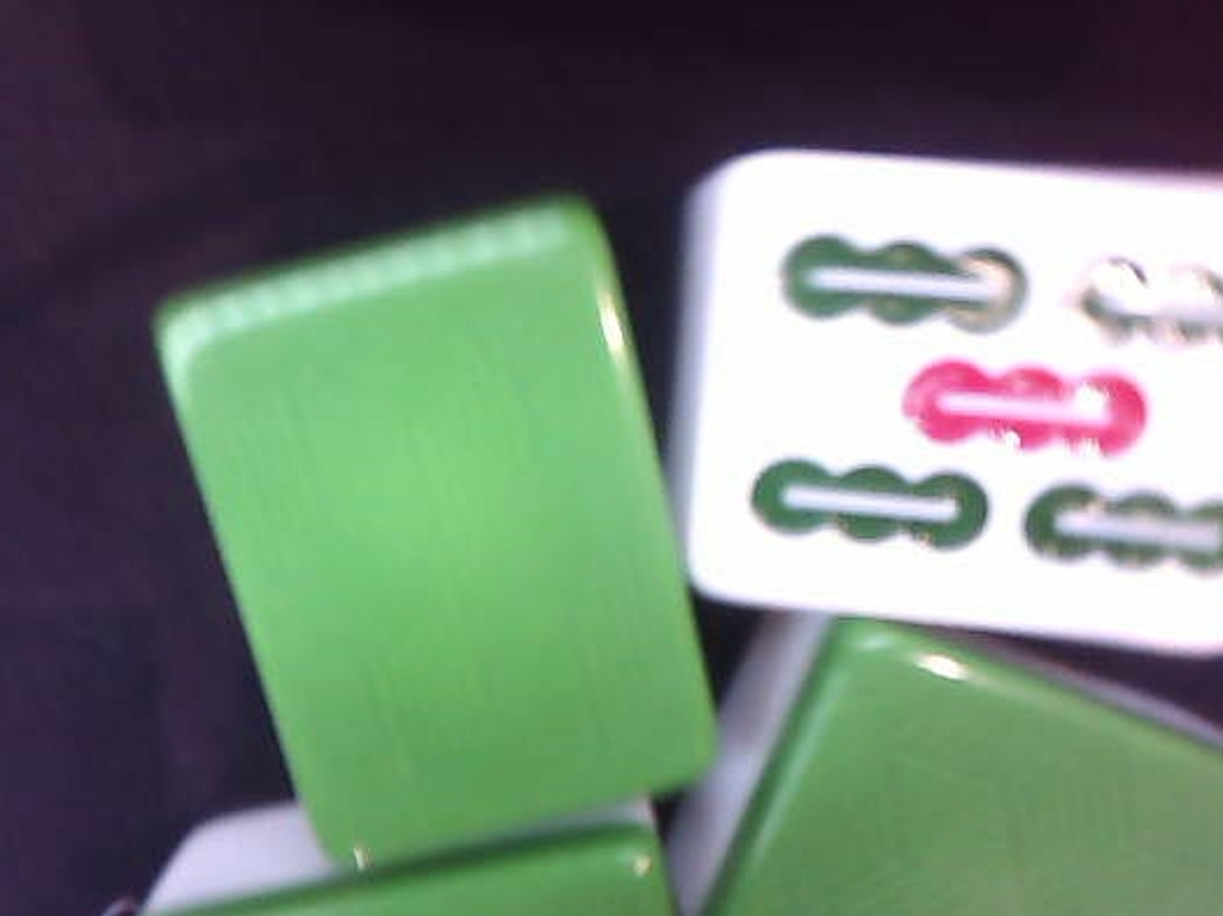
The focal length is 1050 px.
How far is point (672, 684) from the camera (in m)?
0.08
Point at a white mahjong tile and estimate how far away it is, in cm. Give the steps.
Pixel: (960, 402)
Edge pixels: (953, 622), (985, 167)
Size in pixels = sqrt((985 - 953)^2 + (622 - 167)^2) = 456 px
Physical size: about 3.3 cm
Distance = focal length * physical size / size in pixels = 1050 * 3.3 / 456 = 7.6 cm
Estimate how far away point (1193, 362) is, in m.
0.08
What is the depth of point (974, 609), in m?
0.08
